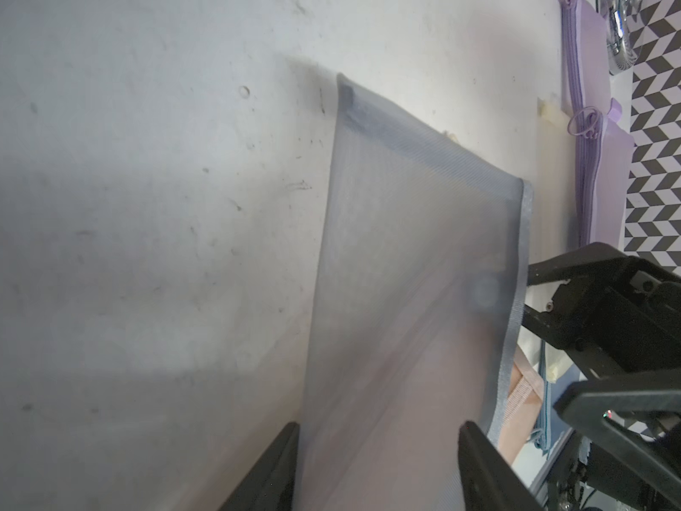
closest between point [676, 188] and point [493, 77]: point [493, 77]
foreground pick, point [452, 476] vs point [273, 455]: point [273, 455]
point [582, 152] camera range: 27 centimetres
point [393, 99] observed depth: 14 centimetres
depth at point [117, 371]: 8 centimetres
